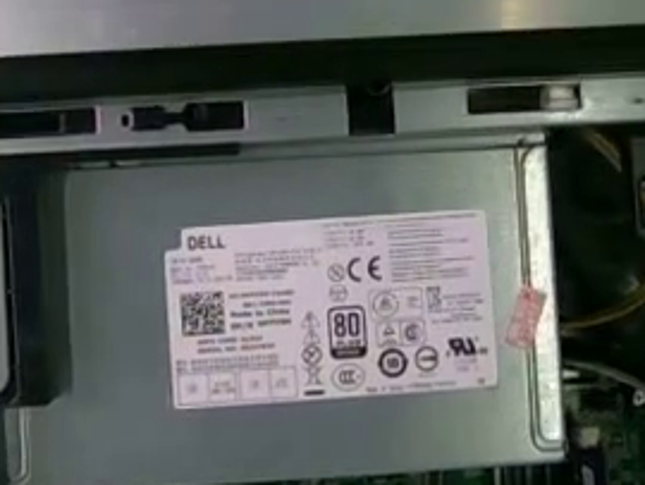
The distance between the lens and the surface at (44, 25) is 0.37 meters.
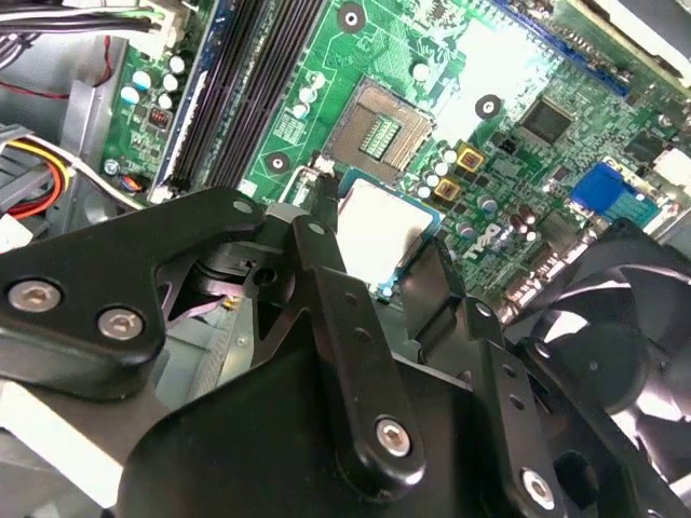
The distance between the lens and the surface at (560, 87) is 0.20 meters.
